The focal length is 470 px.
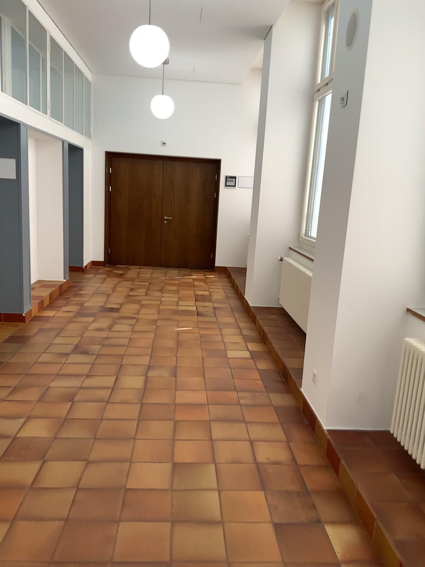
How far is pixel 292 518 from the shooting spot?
234cm

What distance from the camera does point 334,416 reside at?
311cm

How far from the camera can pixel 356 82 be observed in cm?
269

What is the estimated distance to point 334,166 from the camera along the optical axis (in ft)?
9.97

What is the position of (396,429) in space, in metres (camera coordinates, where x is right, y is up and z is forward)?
(1.10, -0.91, 2.81)

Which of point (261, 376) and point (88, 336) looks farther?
point (88, 336)

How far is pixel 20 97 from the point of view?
4738 millimetres

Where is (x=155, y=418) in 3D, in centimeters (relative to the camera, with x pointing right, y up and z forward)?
(-39, -98, 325)

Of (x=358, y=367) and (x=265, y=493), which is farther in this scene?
(x=358, y=367)

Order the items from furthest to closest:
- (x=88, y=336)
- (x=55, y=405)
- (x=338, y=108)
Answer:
(x=88, y=336) > (x=55, y=405) > (x=338, y=108)

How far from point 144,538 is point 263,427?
4.17 feet

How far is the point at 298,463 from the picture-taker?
9.24 ft

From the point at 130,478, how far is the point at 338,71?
8.81 feet

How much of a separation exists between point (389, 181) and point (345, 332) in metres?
0.96

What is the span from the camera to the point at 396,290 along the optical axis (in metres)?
2.94

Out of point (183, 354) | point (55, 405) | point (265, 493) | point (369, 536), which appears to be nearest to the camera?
point (369, 536)

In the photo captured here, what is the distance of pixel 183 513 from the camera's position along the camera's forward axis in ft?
7.63

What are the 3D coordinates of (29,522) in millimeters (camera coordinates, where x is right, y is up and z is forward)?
(-860, -1154, 2205)

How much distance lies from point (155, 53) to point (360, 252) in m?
2.91

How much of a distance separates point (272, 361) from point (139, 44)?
10.6 ft

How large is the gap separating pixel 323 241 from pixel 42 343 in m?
2.89

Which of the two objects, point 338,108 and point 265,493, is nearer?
point 265,493

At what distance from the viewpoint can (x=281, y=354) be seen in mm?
4574
